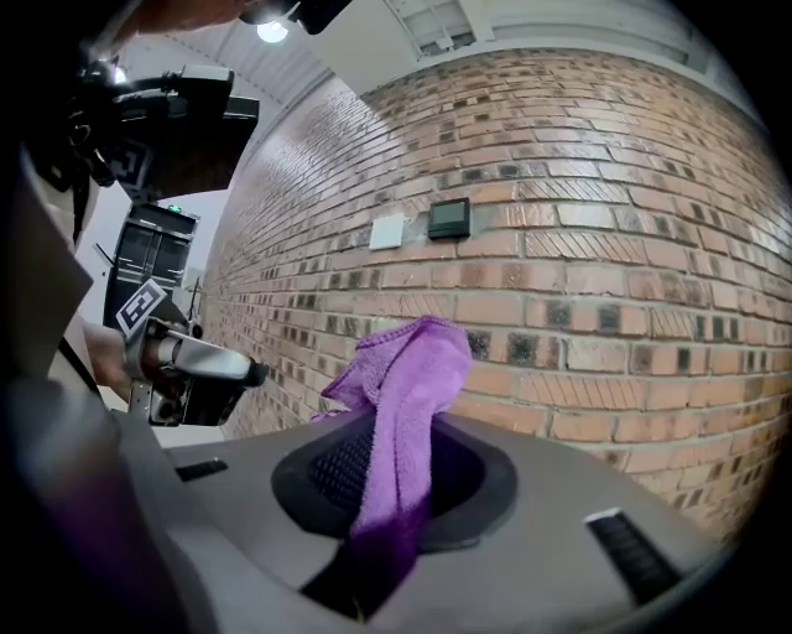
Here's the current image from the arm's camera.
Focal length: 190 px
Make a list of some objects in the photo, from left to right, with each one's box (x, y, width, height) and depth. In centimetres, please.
white wall plate: [369, 213, 36, 37]; 45.0 cm
black thermostat: [428, 198, 42, 41]; 35.8 cm

